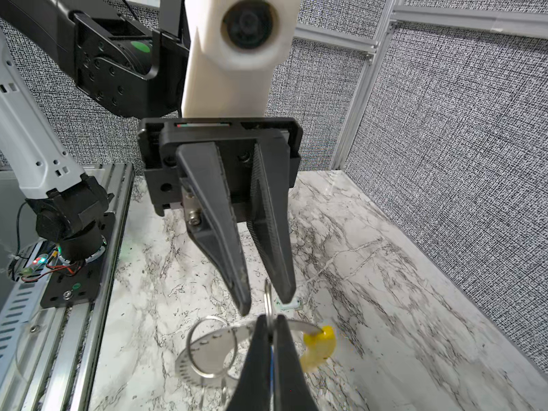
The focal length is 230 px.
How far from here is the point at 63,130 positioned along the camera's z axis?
0.581 m

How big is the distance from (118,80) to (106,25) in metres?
0.053

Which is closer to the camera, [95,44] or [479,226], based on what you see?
[95,44]

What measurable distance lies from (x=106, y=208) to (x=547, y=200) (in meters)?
0.797

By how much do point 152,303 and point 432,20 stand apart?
84.9cm

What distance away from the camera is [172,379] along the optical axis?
1.061ft

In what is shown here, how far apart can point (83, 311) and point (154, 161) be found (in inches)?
14.61

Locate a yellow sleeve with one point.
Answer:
(318, 343)

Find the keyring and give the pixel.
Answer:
(204, 341)

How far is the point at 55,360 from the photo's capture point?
318 mm

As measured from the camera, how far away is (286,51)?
0.310 ft

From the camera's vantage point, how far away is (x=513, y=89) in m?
0.451

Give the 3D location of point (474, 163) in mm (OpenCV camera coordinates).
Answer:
(465, -92, 527)

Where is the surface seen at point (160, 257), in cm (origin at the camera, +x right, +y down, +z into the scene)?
(-22.6, 9.5, 46.4)

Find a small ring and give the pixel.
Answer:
(268, 295)

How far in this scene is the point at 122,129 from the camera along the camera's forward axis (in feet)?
2.042

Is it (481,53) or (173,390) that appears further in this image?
(481,53)

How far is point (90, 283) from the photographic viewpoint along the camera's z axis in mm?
392

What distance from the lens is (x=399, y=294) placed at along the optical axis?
19.62 inches

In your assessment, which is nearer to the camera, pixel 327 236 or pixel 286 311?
pixel 286 311
